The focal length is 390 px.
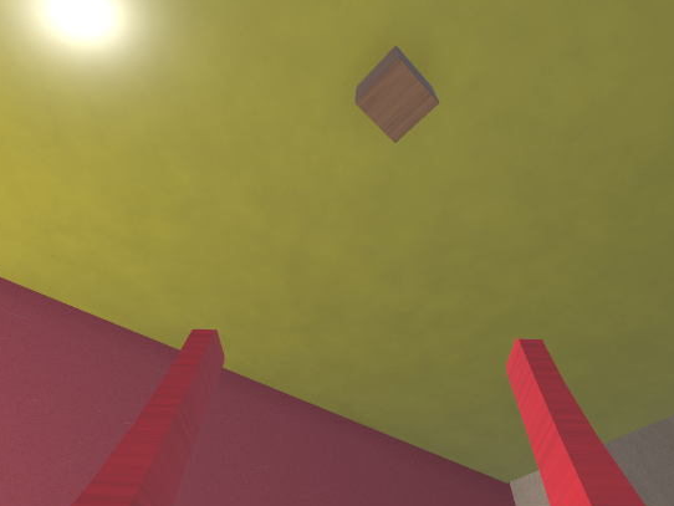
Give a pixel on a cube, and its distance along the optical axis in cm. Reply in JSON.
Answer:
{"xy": [396, 95], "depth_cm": 35.8}

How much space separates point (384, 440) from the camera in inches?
33.49

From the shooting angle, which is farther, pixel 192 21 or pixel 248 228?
pixel 248 228

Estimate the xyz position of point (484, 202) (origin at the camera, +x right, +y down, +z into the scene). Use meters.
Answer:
(0.190, -0.066, 0.486)

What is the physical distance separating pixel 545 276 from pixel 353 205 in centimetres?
30.4

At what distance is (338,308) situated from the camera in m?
0.625

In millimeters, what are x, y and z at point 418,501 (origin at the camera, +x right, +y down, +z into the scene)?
(170, 510, 799)

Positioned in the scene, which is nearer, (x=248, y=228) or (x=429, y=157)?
(x=429, y=157)

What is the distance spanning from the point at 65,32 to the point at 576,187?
59.3 cm

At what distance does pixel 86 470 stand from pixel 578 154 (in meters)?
0.745

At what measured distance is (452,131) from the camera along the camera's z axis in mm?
432

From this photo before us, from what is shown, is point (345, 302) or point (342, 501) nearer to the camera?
point (345, 302)

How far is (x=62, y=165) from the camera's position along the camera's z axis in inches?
19.51

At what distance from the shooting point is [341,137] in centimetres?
44.6

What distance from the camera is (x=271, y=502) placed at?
0.640 m

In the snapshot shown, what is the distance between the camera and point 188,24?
38.5 centimetres

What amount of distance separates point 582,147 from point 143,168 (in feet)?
1.733

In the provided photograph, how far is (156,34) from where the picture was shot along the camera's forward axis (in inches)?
15.47
